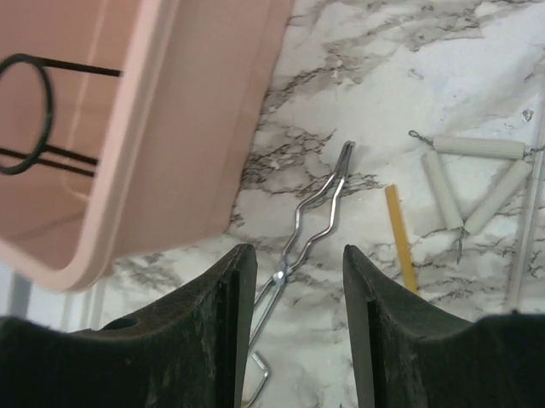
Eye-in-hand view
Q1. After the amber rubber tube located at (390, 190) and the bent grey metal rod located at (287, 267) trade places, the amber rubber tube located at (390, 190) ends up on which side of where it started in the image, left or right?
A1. Left

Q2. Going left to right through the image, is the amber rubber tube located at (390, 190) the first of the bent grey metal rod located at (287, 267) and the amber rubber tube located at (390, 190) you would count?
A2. No

